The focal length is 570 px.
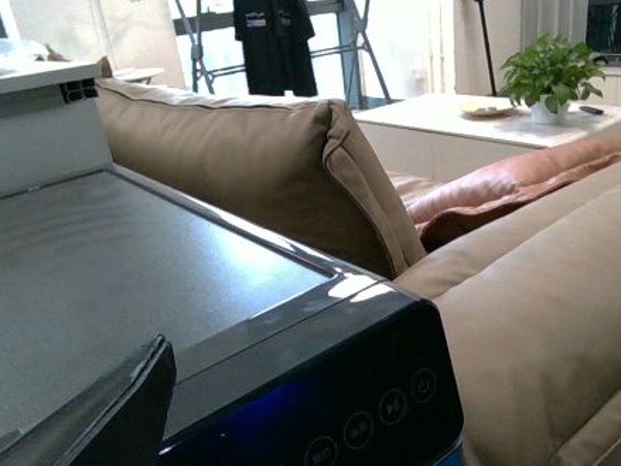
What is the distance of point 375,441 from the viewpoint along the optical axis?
0.27 m

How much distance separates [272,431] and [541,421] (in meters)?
0.27

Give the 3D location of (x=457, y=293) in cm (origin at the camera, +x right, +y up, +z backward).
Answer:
(14.3, -5.9, -53.9)

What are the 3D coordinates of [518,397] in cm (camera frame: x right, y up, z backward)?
(16.0, -12.6, -42.1)

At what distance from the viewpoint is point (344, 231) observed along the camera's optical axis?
0.70 meters

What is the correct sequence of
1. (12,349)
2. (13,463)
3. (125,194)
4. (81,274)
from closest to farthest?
(13,463) → (12,349) → (81,274) → (125,194)

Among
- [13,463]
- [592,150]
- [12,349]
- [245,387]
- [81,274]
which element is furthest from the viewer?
[592,150]

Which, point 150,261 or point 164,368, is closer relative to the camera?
point 164,368

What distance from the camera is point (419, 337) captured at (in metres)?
0.28

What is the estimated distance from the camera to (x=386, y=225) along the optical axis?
0.69 metres

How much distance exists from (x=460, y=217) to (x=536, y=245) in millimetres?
304

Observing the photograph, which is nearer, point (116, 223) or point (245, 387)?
point (245, 387)

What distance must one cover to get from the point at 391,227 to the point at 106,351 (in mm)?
456

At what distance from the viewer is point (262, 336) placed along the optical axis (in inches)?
10.79

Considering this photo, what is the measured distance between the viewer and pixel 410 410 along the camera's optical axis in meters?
0.28

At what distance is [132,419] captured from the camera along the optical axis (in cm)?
8.5

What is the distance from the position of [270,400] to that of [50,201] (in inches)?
16.94

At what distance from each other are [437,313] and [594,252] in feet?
1.25

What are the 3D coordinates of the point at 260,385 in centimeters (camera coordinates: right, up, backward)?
(-2.1, -6.4, -23.7)

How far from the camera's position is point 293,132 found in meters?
0.67

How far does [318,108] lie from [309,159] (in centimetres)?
5.9

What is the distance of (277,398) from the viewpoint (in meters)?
0.24

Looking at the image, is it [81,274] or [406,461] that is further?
[81,274]
